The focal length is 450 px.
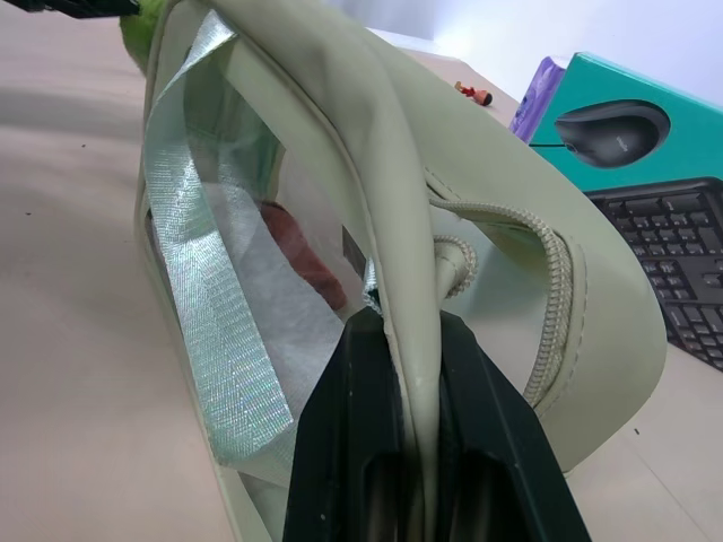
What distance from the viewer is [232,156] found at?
7.09 inches

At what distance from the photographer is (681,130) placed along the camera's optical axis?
0.298m

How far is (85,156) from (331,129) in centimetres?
29.1

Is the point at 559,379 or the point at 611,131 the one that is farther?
the point at 611,131

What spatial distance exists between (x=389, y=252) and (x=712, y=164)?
330 mm

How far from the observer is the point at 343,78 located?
3.98 inches

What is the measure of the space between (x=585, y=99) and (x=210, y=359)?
31.9cm

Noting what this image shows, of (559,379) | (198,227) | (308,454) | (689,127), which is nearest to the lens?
(308,454)

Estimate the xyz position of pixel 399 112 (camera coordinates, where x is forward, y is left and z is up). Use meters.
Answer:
(0.092, -0.009, 0.033)

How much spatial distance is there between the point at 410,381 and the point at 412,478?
0.044 ft

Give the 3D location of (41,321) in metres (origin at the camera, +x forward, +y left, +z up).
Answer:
(0.213, 0.152, -0.025)

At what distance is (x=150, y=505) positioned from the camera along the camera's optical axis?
0.170 meters

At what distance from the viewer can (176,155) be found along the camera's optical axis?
0.523 ft

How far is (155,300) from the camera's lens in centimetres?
24.0

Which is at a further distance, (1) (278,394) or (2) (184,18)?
(2) (184,18)

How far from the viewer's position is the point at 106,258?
0.254m

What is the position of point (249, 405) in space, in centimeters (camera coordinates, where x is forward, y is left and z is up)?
(11.6, 2.8, -3.5)

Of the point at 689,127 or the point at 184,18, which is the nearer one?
the point at 184,18

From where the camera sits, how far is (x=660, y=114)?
30.0 centimetres

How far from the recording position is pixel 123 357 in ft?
0.693

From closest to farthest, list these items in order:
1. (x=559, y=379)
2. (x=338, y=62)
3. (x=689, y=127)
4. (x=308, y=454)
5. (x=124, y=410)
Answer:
1. (x=308, y=454)
2. (x=559, y=379)
3. (x=338, y=62)
4. (x=124, y=410)
5. (x=689, y=127)

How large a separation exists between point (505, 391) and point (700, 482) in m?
0.284

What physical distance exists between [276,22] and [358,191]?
61 millimetres
